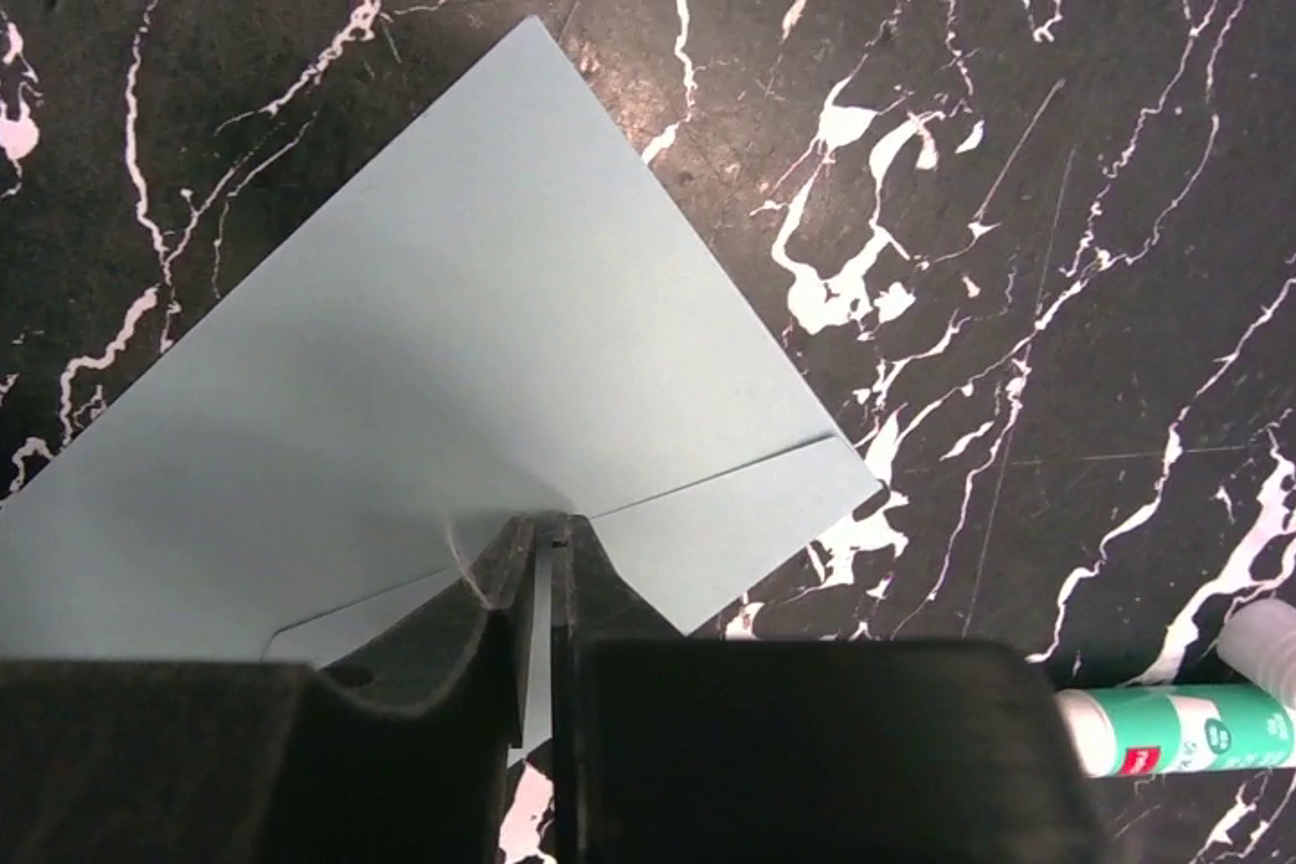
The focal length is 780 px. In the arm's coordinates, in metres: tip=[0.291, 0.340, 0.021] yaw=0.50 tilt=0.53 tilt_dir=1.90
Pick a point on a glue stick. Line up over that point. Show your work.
Glue stick: at (1145, 729)
Where the gripper would land: (540, 526)
Error right in the picture ~ 0.135 m
Error up in the picture ~ -0.055 m
Picture right, in the arm's axes = (cos(yaw), sin(yaw)) = (cos(0.50), sin(0.50)) = (0.878, 0.479)
Picture up, in the arm's axes = (-sin(yaw), cos(yaw)) = (-0.479, 0.878)
Move = error right * picture right + error up * picture up = 0.135 * (0.878, 0.479) + (-0.055) * (-0.479, 0.878) = (0.145, 0.016) m
New position = tip + move = (0.291, 0.340) + (0.145, 0.016) = (0.436, 0.356) m
Length of the move = sqrt(0.145**2 + 0.016**2) = 0.146 m
Lined up before the move (within 0.02 m)? 0.146 >= 0.02, so no
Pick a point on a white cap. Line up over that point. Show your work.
White cap: at (1278, 647)
Where the gripper would land: (540, 526)
Error right in the picture ~ 0.170 m
Error up in the picture ~ -0.039 m
Picture right, in the arm's axes = (cos(yaw), sin(yaw)) = (cos(0.50), sin(0.50)) = (0.878, 0.479)
Picture up, in the arm's axes = (-sin(yaw), cos(yaw)) = (-0.479, 0.878)
Move = error right * picture right + error up * picture up = 0.170 * (0.878, 0.479) + (-0.039) * (-0.479, 0.878) = (0.168, 0.047) m
New position = tip + move = (0.291, 0.340) + (0.168, 0.047) = (0.459, 0.387) m
Length of the move = sqrt(0.168**2 + 0.047**2) = 0.174 m
Lined up before the move (within 0.02 m)? 0.174 >= 0.02, so no
